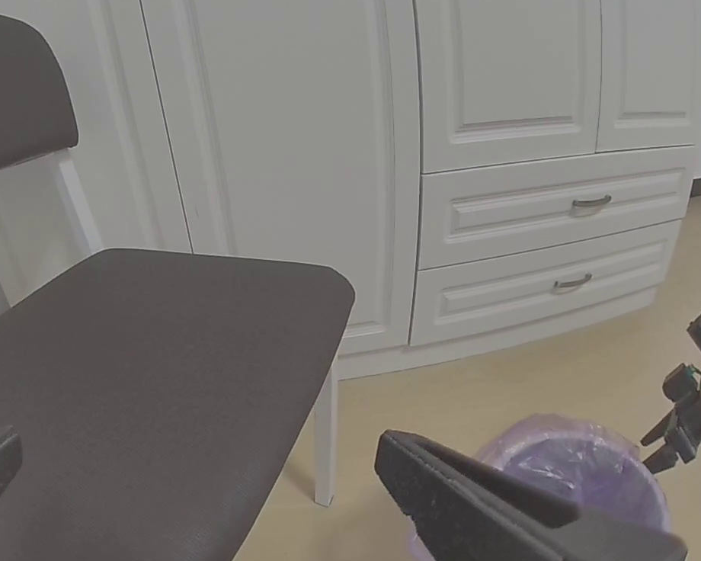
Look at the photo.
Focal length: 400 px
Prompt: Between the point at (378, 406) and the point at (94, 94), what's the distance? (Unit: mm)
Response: 781

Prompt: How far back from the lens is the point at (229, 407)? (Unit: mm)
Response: 262

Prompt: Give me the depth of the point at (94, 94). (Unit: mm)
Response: 453

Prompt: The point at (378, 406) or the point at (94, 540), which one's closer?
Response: point at (94, 540)

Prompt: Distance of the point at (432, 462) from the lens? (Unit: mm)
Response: 87

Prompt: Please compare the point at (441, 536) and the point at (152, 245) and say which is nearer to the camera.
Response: point at (441, 536)

